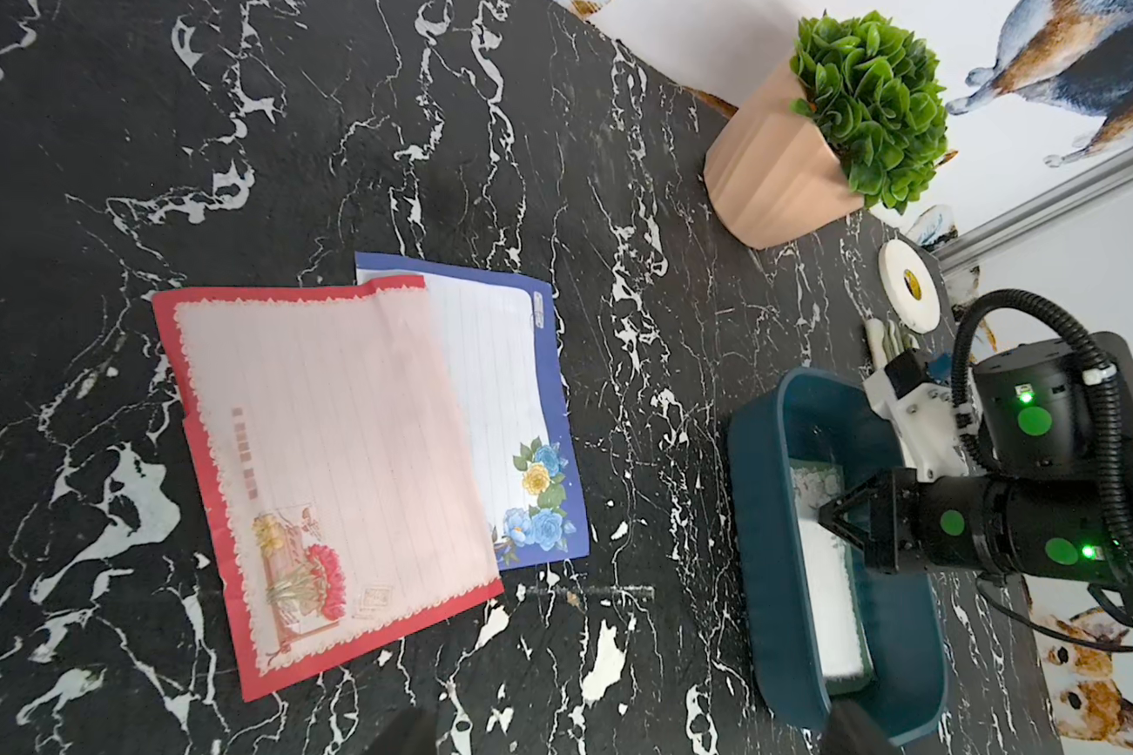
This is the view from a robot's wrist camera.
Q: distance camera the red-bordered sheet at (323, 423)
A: 27.2 centimeters
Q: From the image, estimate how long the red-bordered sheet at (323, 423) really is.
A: 16.5 centimeters
